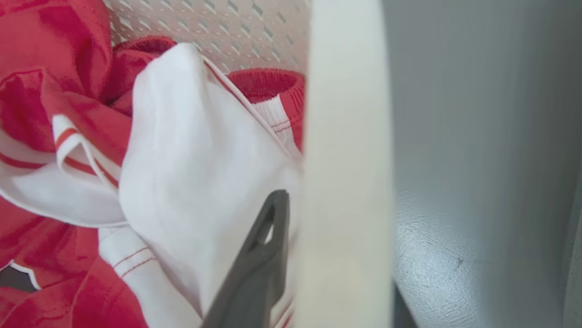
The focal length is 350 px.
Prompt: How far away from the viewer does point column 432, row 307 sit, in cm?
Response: 38.0 cm

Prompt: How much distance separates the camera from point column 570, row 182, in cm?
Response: 36.3 cm

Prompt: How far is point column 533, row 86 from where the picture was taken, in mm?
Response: 397 mm

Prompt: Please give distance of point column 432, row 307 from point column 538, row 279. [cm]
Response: 11.5 cm

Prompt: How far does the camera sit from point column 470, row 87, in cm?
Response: 41.1 cm

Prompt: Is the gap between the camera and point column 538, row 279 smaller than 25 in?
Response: yes

